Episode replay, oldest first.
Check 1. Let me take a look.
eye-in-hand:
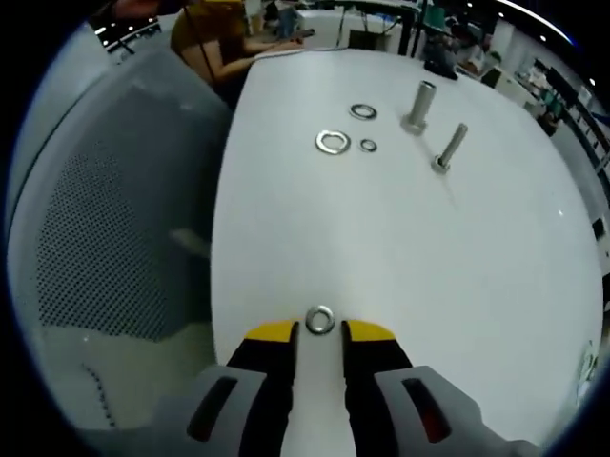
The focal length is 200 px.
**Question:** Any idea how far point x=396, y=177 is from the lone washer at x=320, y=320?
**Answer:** 138 millimetres.

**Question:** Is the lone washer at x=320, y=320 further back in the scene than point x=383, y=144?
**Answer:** No.

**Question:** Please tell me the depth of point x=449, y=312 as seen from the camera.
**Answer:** 120 millimetres.

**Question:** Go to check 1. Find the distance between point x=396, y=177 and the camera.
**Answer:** 171 millimetres.

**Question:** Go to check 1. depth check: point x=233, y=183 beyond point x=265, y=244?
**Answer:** Yes.

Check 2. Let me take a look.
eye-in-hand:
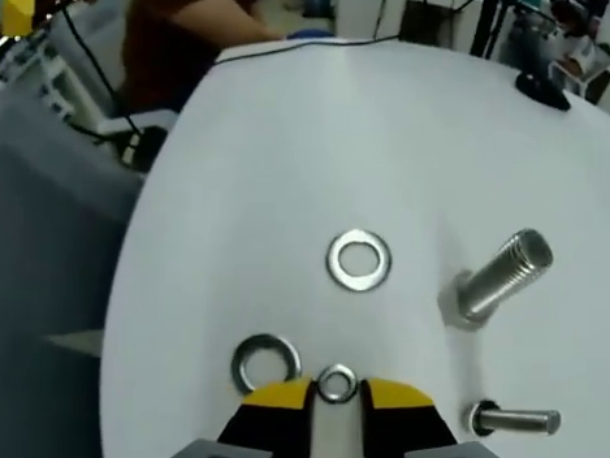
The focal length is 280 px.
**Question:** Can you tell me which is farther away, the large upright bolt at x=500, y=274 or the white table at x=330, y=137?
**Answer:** The white table.

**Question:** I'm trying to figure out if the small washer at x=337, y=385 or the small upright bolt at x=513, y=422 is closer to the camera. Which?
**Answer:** The small upright bolt.

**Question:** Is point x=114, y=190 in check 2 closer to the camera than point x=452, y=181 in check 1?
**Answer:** No.

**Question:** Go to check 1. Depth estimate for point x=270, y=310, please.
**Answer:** 127 millimetres.

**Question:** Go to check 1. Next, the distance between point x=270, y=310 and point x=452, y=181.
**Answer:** 211 millimetres.

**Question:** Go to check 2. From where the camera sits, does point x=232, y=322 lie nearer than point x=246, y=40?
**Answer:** Yes.

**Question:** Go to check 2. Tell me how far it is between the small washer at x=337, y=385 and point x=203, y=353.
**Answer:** 71 millimetres.

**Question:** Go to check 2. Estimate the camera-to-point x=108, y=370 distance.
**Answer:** 123 millimetres.

